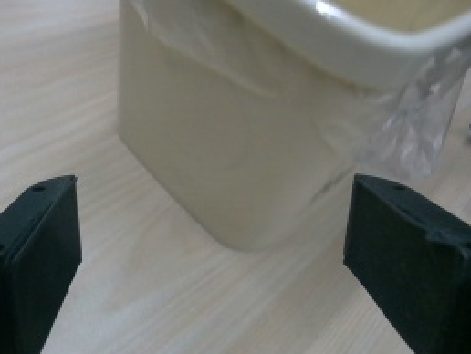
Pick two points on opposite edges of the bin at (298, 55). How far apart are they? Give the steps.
Real size ≈ 18.7 cm
Opposite edges: (119, 102), (455, 102)
Apparent size = 455 − 119 = 336 px
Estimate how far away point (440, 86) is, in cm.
18.8
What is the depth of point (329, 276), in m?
0.24
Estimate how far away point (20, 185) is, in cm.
23.7
